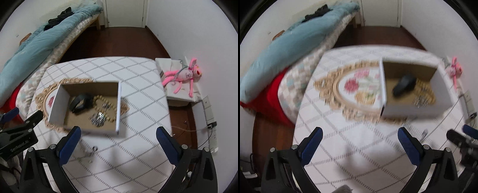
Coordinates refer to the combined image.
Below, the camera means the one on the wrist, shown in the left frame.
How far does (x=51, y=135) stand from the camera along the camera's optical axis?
22.4 centimetres

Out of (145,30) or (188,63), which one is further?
(145,30)

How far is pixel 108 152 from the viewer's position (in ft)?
0.688

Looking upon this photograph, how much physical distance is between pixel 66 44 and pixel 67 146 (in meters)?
0.785

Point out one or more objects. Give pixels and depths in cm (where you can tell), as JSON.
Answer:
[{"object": "desk", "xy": [133, 156], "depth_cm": 20.3}, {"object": "thin silver chain", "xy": [90, 153]}, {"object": "open cardboard box", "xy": [119, 103], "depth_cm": 19.3}, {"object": "pink plush toy", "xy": [184, 74], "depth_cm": 54.9}]

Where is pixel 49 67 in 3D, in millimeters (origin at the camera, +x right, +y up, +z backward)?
(-373, 180, -374)

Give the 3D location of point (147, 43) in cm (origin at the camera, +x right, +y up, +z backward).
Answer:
(45.9, 91.3, -120.8)

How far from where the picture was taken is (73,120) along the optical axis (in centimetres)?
24.8

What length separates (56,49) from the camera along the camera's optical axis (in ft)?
1.534

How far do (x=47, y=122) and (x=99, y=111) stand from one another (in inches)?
7.82

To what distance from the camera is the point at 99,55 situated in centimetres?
106.6

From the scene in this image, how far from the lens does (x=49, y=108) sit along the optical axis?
269 millimetres

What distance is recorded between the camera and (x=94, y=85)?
0.233 meters

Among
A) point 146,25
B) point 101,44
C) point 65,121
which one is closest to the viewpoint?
point 65,121

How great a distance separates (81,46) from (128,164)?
1.606m

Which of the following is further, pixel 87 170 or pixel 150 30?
pixel 150 30

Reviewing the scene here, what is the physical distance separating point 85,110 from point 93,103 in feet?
0.108

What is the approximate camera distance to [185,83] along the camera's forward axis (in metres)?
0.596
